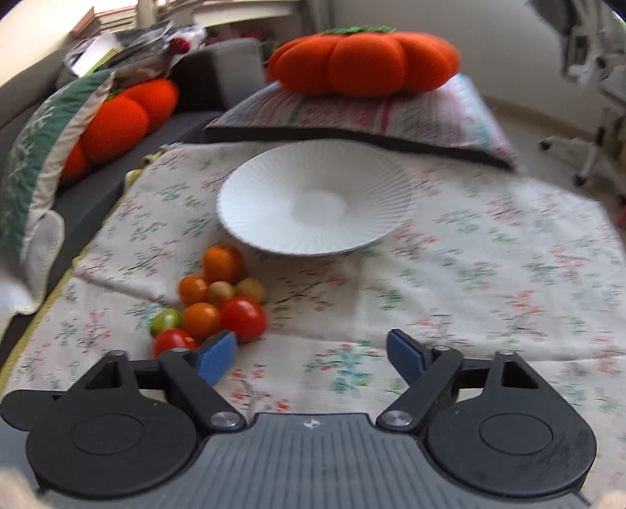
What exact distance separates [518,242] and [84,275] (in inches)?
21.49

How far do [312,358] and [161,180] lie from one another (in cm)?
38.2

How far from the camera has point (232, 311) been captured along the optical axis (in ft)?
0.732

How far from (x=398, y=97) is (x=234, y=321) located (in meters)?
0.440

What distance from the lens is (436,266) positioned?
0.265 m

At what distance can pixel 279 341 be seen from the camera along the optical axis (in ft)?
0.754

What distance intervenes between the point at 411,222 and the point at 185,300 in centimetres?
25.0

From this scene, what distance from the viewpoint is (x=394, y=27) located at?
135.5cm

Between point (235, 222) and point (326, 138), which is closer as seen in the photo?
point (235, 222)

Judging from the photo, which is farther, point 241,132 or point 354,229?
point 241,132

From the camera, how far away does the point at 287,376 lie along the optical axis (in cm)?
20.9

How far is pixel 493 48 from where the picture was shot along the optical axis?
1166 millimetres

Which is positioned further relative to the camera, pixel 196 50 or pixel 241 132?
pixel 196 50

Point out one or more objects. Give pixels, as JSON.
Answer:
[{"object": "office chair", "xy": [587, 58]}]

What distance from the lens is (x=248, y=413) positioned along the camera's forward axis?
19.1cm

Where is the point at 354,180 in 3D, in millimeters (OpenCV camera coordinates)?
(53, -104, 342)

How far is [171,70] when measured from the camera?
1.785ft

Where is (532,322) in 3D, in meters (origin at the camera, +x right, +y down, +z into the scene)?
(0.203, 0.051, 0.206)
